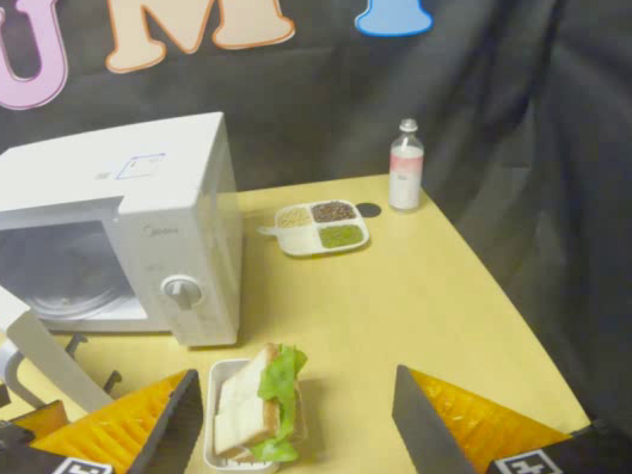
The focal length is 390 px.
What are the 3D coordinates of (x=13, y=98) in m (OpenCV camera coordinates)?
(-0.642, -0.328, 0.568)

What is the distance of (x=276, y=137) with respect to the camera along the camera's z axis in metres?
0.756

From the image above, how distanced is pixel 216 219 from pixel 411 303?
29.3 centimetres

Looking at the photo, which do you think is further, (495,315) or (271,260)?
(271,260)

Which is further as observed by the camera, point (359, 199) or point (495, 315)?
point (359, 199)

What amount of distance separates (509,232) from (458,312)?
530 millimetres

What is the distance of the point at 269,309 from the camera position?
0.530 meters

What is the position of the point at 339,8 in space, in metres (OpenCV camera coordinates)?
(0.052, -0.475, 0.587)

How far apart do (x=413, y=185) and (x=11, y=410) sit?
78.9 centimetres

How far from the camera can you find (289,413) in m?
0.276

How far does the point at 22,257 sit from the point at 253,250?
433 mm

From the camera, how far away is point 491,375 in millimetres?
399

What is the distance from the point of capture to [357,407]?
0.386m

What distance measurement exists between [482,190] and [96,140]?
0.862 m

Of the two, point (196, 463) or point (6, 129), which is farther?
point (6, 129)

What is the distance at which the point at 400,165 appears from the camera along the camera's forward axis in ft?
2.164

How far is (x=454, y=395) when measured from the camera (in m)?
0.118

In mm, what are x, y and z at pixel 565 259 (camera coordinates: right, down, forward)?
(603, 70, 775)

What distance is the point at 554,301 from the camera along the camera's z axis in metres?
0.826

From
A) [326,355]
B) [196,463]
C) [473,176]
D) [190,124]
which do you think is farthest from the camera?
[473,176]

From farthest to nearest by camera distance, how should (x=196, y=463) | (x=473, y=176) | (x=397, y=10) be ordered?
1. (x=473, y=176)
2. (x=397, y=10)
3. (x=196, y=463)

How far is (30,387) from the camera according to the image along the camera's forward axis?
0.391 metres

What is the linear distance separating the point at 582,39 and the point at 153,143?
843 millimetres
